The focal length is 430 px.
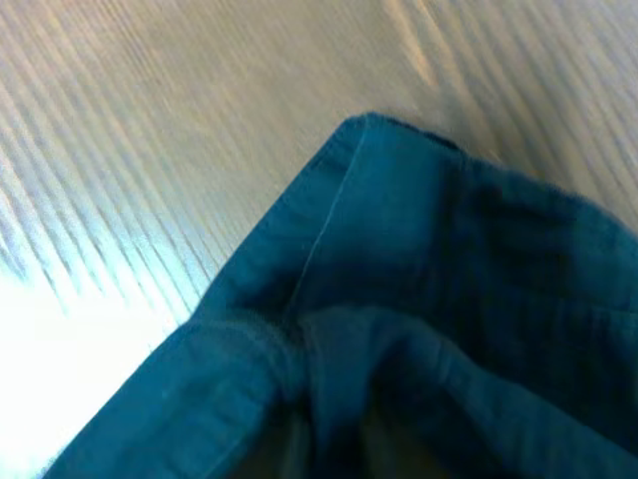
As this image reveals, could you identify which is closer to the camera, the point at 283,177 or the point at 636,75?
the point at 283,177

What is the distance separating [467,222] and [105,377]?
159 mm

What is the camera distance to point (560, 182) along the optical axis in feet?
0.632

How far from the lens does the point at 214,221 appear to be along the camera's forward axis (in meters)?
0.175

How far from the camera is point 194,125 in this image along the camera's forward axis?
0.177m

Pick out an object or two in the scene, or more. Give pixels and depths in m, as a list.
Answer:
- cloth (479, 306): 0.184 m

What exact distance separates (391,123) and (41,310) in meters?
0.158

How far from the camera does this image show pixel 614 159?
197 millimetres

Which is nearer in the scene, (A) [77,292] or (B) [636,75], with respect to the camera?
(A) [77,292]

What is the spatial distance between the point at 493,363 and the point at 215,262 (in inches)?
4.92

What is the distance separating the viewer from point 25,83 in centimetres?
17.1

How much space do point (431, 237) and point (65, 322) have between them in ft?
0.487

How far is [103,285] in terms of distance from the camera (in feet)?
0.554

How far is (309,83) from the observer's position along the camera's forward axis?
0.183 metres

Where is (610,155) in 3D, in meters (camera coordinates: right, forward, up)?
(0.137, 0.196, 0.040)

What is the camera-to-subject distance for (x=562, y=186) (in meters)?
0.193

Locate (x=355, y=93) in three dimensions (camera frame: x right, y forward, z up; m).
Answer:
(0.016, 0.185, 0.063)

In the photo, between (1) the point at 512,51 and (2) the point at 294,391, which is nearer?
(2) the point at 294,391
